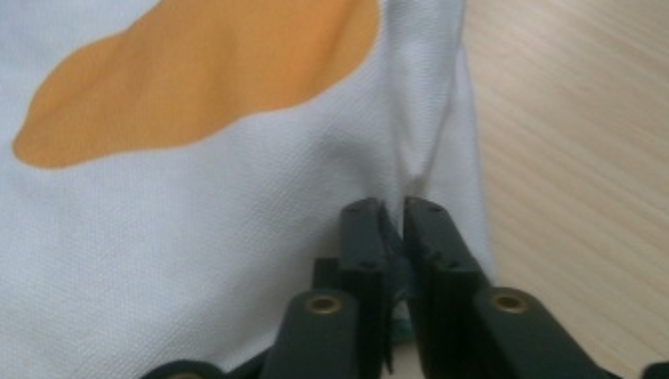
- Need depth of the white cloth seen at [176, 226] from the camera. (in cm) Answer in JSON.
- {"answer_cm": 16.8}
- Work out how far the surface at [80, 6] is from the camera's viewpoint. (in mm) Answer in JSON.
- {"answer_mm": 234}
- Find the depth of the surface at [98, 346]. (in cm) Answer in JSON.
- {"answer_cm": 14.5}
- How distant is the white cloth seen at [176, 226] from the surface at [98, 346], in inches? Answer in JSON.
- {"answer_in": 1.9}
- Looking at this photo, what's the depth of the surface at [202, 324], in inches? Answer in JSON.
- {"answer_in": 6.0}
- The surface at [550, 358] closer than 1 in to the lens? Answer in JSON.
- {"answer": false}
